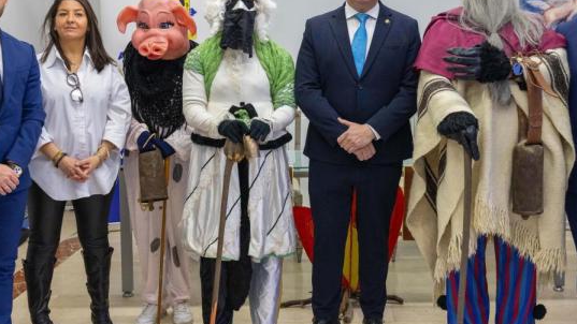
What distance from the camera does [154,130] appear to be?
10.5ft

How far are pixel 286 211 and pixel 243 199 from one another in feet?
0.60

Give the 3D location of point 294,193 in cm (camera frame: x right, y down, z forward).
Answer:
(4, 18, 415)

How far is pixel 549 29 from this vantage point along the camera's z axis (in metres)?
2.68

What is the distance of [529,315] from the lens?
112 inches

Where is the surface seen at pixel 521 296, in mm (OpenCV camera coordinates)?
(942, 544, 2805)

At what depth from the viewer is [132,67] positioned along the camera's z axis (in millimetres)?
3229

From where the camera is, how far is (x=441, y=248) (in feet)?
9.05

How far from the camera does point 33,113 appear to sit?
2.76 metres

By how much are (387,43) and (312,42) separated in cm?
31

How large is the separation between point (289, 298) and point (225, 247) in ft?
3.42

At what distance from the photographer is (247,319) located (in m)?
3.44

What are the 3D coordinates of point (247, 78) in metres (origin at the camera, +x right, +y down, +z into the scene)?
(-0.16, -0.33, 2.80)

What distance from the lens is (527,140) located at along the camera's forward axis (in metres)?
2.59

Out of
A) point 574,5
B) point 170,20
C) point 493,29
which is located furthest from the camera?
point 574,5

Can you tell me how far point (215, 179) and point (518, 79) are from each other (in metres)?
1.25

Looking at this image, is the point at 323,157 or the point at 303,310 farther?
the point at 303,310

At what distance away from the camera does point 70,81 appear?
2.96 m

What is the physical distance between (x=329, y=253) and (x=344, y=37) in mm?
897

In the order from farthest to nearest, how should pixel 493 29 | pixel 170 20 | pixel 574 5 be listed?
pixel 574 5 > pixel 170 20 > pixel 493 29

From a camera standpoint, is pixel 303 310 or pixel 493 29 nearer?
pixel 493 29

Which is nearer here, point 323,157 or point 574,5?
point 323,157

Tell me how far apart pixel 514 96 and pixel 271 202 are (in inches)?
41.0
